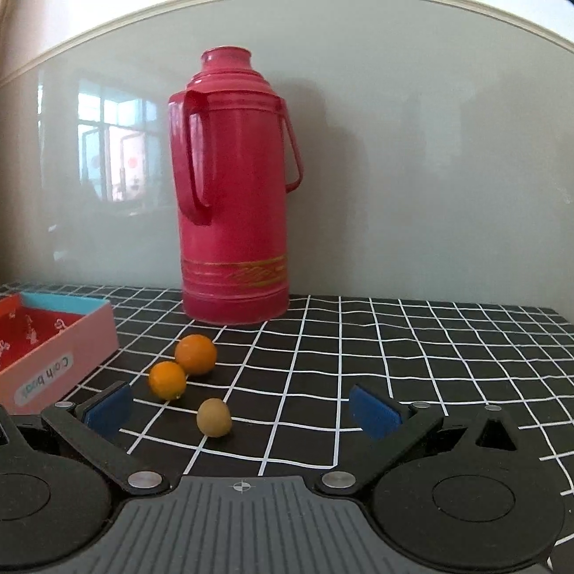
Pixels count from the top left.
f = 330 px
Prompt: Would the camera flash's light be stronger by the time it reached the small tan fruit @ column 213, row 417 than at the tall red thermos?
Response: Yes.

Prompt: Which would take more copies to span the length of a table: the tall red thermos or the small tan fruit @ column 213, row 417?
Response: The small tan fruit.

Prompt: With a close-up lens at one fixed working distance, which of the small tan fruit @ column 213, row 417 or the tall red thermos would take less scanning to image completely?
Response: The small tan fruit.

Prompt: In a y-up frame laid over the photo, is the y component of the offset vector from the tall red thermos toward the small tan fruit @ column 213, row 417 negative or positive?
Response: Negative.

